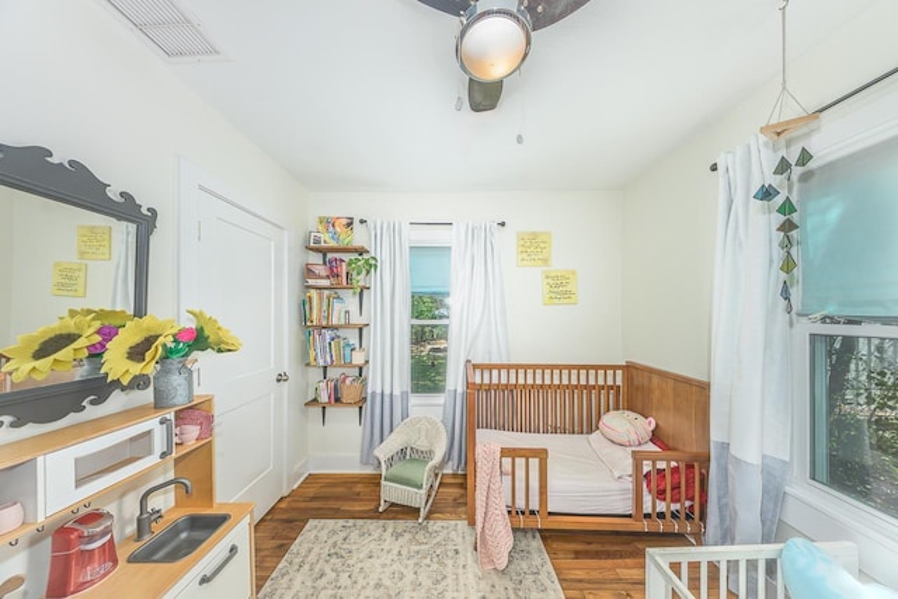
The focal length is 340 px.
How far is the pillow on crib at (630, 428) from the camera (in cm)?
233.2
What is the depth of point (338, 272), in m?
2.840
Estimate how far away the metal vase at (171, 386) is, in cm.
129.1
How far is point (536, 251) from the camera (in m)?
2.967
